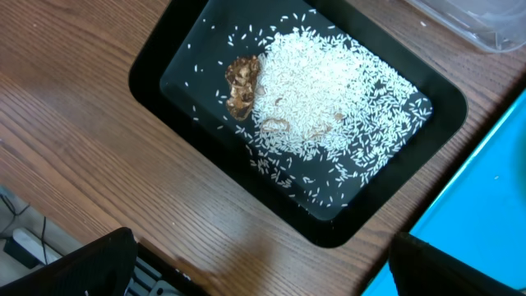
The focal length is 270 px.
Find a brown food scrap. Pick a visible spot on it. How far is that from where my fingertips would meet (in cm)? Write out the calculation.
Where the fingertips would meet: pixel (261, 243), depth ~ 9.5 cm
Brown food scrap: pixel (243, 69), depth ~ 25.3 cm
Ahead = object depth - fingertip depth = 25.3 - 9.5 = 15.8 cm
Right of the fingertips ~ -1.8 cm
Down from the fingertips ~ -10.9 cm
Distance = sqrt(ahead**2 + right**2 + down**2) = sqrt(15.8**2 + (-1.8)**2 + (-10.9)**2) = 19.3 cm
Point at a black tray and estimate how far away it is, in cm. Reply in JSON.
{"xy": [327, 225], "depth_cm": 28.8}
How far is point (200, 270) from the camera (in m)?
0.34
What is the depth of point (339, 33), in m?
0.26
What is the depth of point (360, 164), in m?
0.27
